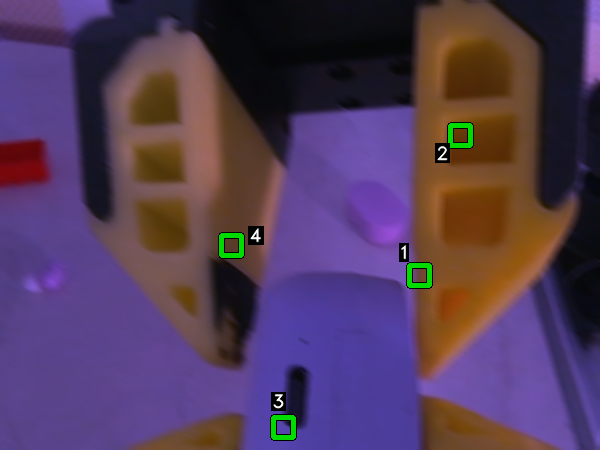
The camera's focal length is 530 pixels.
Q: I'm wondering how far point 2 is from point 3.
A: 2.1 inches
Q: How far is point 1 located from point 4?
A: 1.5 inches
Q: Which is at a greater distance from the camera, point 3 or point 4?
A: point 4
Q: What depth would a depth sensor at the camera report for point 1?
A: 3.4 inches
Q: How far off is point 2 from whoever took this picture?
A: 3.4 inches
